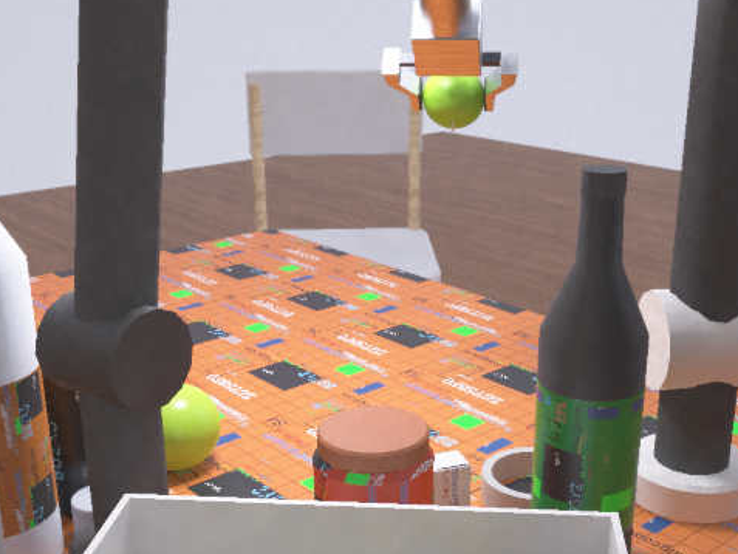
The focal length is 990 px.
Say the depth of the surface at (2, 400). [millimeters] It's roughly 688 millimetres from the lens.
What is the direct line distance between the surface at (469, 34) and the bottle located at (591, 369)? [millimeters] approx 342 millimetres
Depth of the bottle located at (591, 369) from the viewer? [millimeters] Around 651 millimetres.
